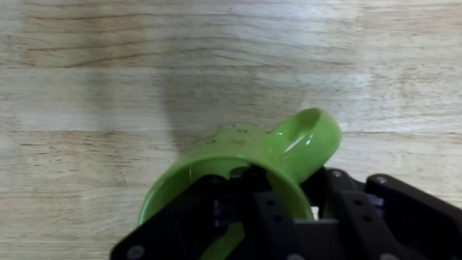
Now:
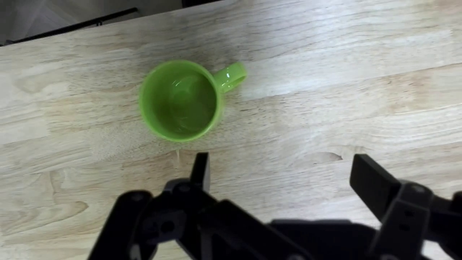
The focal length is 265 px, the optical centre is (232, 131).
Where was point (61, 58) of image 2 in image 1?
out of view
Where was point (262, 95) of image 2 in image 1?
[55, 127]
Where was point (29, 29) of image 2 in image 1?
out of view
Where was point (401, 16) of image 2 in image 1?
[294, 35]
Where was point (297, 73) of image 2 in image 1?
[111, 102]
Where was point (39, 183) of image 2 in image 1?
out of view
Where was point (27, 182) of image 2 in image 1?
out of view
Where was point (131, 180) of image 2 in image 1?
out of view
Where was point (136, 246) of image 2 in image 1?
on the gripper
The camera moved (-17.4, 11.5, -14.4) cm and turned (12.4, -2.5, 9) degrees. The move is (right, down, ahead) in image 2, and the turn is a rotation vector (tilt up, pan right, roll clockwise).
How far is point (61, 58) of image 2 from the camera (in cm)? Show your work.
Match in image 1: out of view, so can't triangulate
Depth ≈ 37.7 cm
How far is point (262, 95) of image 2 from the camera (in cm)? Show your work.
Match in image 1: (55, 127)
Lens distortion: small
Corrected for the turn = (55, 127) rotated by (-12.4, 2.5, -9) degrees = (72, 211)
Disparity in x = 72 - 262 = -190 px
Pixels from centre = 72 - 232 = -160 px
Depth = (focal length × move right - pixels from centre × move ahead) / disparity = (265 × (-17.4) - (-160) × (-14.4)) / (-190) = (-4611 - 2304) / (-190) = -6915 / (-190) = 36.4 cm
